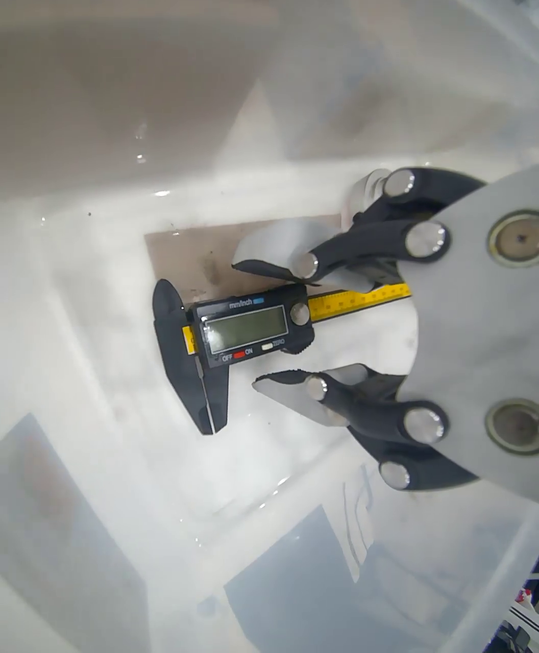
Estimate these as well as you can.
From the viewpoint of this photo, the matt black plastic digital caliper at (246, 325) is 0.104 m away.
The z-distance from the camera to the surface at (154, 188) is 0.106 m.
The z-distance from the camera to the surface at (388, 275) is 0.075 m.
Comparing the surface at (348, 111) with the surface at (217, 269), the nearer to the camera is the surface at (217, 269).
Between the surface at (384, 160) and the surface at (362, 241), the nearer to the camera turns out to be the surface at (362, 241).
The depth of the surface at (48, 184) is 0.089 m.
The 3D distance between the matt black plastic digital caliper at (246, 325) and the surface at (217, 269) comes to 0.035 m.
